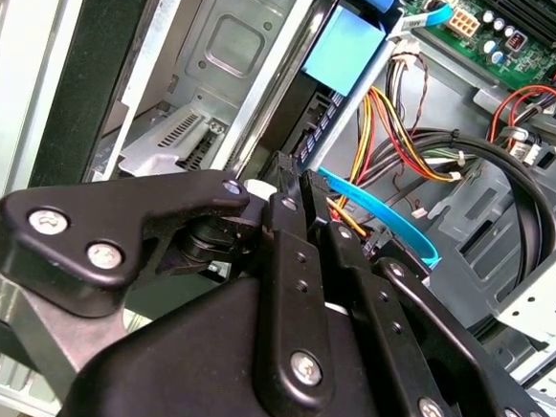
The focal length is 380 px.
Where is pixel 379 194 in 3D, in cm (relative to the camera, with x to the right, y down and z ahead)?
(8.7, -1.2, 32.9)

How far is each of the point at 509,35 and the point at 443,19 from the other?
2.67 inches

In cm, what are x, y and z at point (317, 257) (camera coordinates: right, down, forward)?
(1.0, 1.3, 9.8)

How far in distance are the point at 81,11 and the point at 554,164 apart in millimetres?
275

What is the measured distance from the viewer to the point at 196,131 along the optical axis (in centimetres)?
25.3

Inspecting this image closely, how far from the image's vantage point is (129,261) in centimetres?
7.0

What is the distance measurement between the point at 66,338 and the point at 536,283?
0.639 ft

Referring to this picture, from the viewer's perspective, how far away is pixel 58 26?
281mm

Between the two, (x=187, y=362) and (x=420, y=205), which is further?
(x=420, y=205)

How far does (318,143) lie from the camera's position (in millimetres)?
166

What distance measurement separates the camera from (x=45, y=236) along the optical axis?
0.212 ft

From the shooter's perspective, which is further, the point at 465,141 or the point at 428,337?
the point at 465,141

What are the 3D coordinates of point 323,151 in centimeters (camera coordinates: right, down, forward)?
(2.0, -2.5, 16.6)

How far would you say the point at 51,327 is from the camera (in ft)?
0.205

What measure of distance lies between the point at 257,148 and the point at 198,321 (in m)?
0.105

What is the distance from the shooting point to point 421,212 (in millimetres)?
331

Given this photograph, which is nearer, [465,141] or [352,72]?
[352,72]

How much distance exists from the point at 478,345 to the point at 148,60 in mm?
138

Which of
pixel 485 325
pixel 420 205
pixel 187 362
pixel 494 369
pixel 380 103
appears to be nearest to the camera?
pixel 187 362

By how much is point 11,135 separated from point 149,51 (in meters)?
0.263

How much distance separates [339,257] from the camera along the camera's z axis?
0.111 meters

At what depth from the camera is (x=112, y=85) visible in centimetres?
13.1

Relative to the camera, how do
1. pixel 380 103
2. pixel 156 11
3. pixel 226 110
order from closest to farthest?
pixel 156 11, pixel 380 103, pixel 226 110
